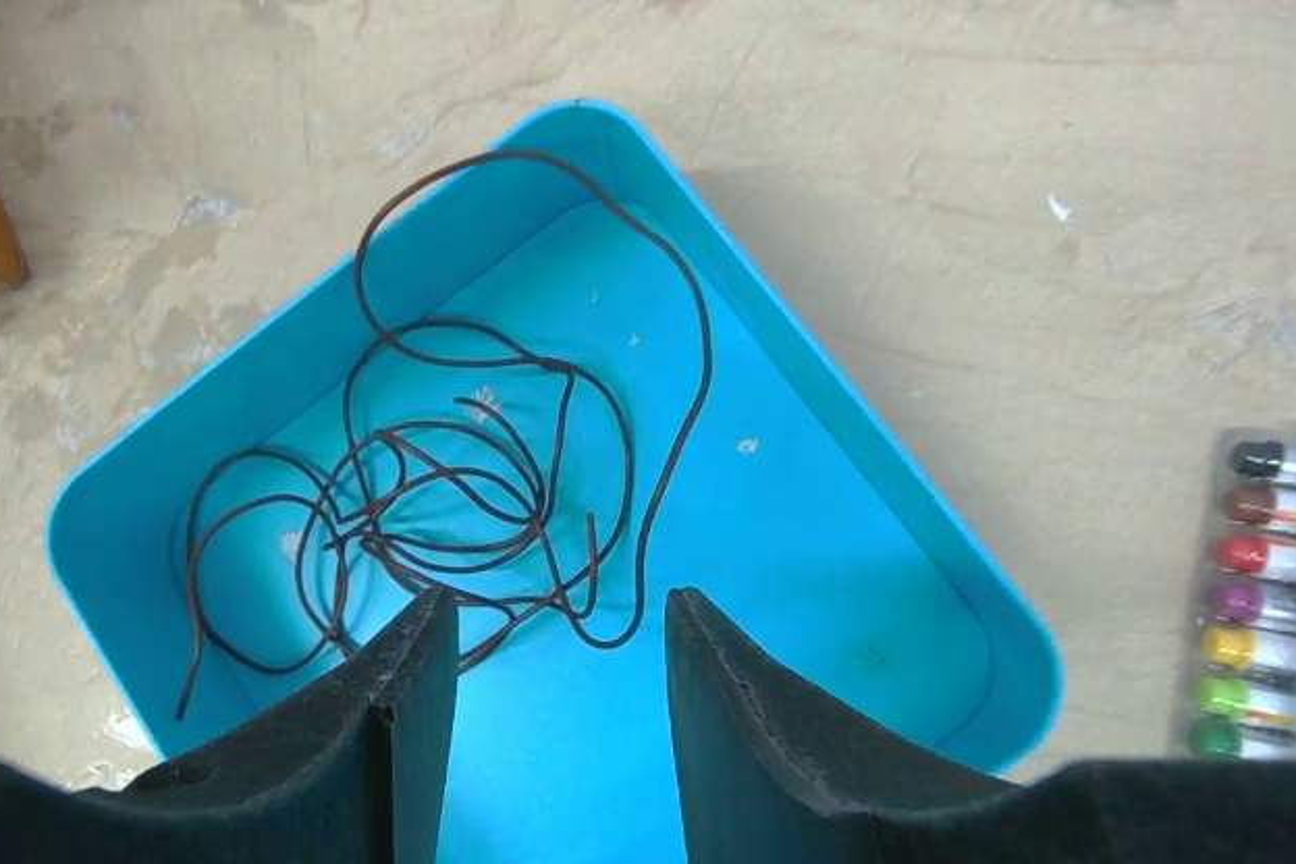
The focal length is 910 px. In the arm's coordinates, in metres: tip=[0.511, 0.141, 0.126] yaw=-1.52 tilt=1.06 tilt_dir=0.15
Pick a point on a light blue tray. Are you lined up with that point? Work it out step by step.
Light blue tray: at (813, 530)
Going straight down, the gripper lands at: (628, 626)
Error right in the image ≈ 0.052 m
Error up in the image ≈ 0.025 m
Image right, in the arm's axes = (cos(yaw), sin(yaw)) = (cos(-1.52), sin(-1.52)) = (0.051, -0.999)
Image up, in the arm's axes = (-sin(yaw), cos(yaw)) = (0.999, 0.051)
Move = error right · image right + error up · image up = 0.052 · (0.051, -0.999) + 0.025 · (0.999, 0.051) = (0.028, -0.051) m
Target = tip + move = (0.511, 0.141) + (0.028, -0.051) = (0.539, 0.090) m
Distance to move = √(0.028² + (-0.051)²) = 0.058 m
Lined up (within 0.02 m)? 0.058 ≥ 0.02, so no
